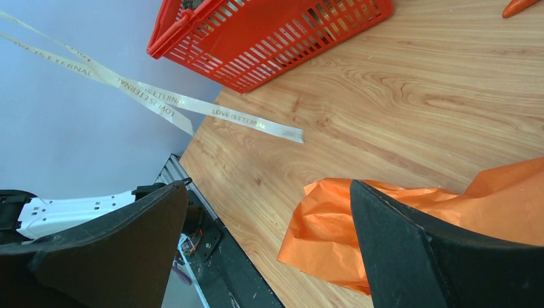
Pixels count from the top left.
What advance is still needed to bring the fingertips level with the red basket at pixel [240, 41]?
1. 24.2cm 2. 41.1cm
2
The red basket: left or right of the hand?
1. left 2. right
1
